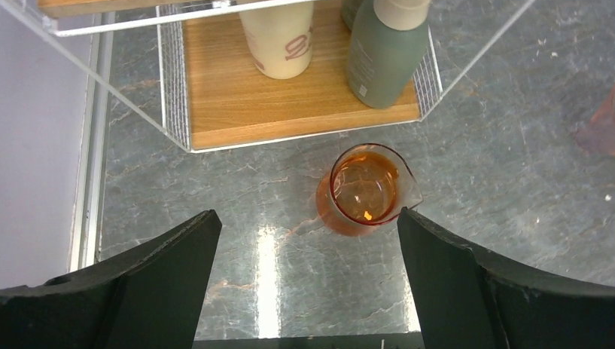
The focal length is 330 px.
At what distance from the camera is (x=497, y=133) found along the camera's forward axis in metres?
0.42

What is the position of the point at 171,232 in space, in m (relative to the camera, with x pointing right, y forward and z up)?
(-0.048, 0.115, -0.020)

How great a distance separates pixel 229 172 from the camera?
16.15 inches

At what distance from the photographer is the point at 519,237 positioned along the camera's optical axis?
15.62 inches

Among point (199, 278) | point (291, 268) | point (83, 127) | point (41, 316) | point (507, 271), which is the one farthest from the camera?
point (83, 127)

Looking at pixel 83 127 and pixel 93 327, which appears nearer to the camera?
pixel 93 327

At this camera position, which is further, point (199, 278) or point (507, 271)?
point (199, 278)

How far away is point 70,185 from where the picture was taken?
0.41 m

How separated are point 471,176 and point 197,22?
414 mm

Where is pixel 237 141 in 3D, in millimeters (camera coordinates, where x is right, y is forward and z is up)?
(-88, 410, 42)

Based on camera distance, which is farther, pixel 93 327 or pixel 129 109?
pixel 129 109

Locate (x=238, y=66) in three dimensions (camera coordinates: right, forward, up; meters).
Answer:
(-0.090, 0.427, 0.141)

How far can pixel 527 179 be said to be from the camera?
0.41 metres

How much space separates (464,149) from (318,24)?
254 millimetres

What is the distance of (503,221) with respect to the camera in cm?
40.0

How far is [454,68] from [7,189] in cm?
54.7

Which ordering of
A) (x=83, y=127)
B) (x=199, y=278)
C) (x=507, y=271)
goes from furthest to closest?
1. (x=83, y=127)
2. (x=199, y=278)
3. (x=507, y=271)

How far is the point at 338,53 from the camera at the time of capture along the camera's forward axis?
43.0cm

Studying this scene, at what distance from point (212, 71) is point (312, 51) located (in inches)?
5.26

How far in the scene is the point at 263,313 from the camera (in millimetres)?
381

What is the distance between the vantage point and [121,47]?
44.1 centimetres

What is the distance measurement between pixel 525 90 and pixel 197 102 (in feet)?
1.43

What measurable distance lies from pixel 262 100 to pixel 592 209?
442mm
